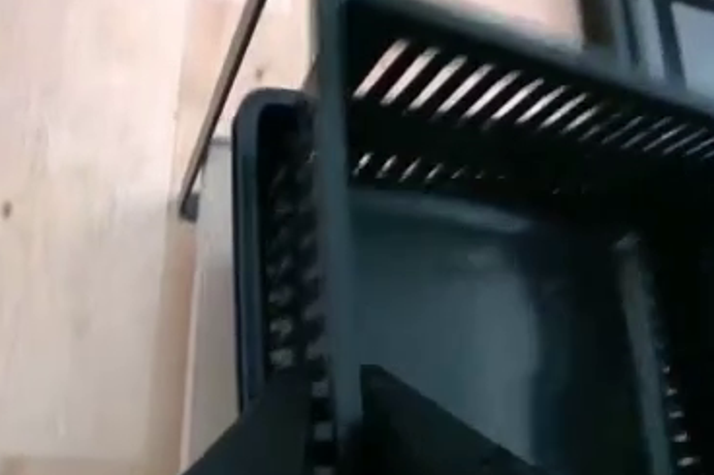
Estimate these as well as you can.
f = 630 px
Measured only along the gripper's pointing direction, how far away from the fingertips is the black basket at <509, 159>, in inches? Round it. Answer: 3 inches or so.
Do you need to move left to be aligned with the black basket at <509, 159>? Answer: no
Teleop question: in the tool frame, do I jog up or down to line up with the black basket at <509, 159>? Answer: It's up in the gripper's frame.
